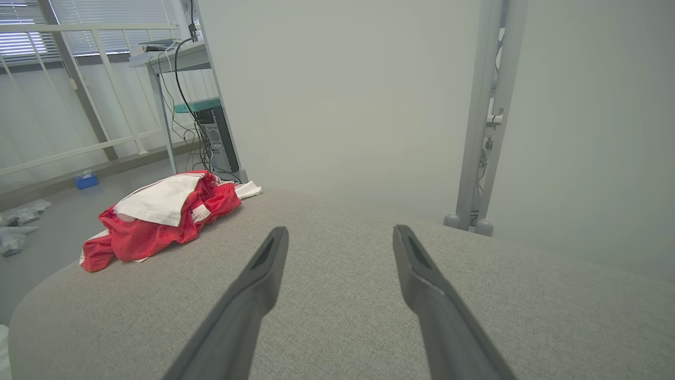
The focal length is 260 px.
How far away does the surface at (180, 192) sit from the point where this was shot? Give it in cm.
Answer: Close to 43.3 cm.
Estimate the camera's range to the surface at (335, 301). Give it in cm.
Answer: 28.1 cm, roughly.
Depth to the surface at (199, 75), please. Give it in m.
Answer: That's 2.384 m.
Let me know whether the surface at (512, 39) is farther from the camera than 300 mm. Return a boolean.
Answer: true
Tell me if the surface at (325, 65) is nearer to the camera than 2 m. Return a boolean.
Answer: true
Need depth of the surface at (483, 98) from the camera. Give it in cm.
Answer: 53.0 cm or so.
